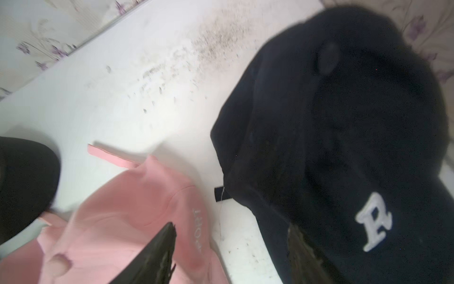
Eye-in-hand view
- Where is the black cap at (346, 64) relative to my fingertips, in my own frame? Round it.
- 7 centimetres right, 8 centimetres up, 4 centimetres forward
